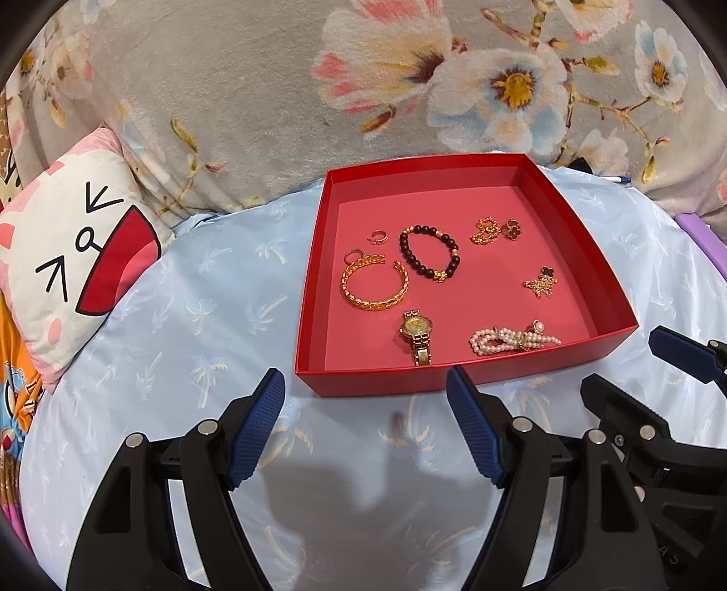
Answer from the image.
Prompt: Of the point at (586,332) and the point at (356,111), which sits deeper in the scene?
Response: the point at (356,111)

Prompt: Of the point at (384,281) and the point at (286,523), which sits deeper in the scene?
Response: the point at (384,281)

Prompt: Of the point at (568,402) and the point at (203,502), which sits deeper in the scene?
Response: the point at (568,402)

Prompt: Please determine how far apart the point at (568,402) and the point at (286,523) are. Answer in inches.
Response: approximately 8.2 inches

Prompt: How far is the point at (559,385) from me, looking through this camera, in inches?
Response: approximately 6.3 inches

Prompt: So how far is the point at (203,502) from the point at (384,281), in inches?
Response: approximately 8.7 inches

Prompt: Kindly provide the distance between the point at (356,111) and the point at (559,385). Answer in inches.
Response: approximately 14.8 inches

